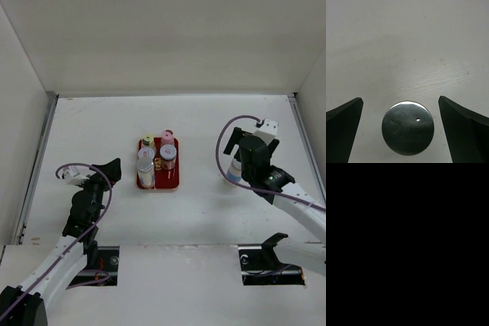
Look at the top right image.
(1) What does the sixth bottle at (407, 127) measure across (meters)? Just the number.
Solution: 0.055
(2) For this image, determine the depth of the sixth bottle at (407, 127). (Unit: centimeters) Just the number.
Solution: 13.9
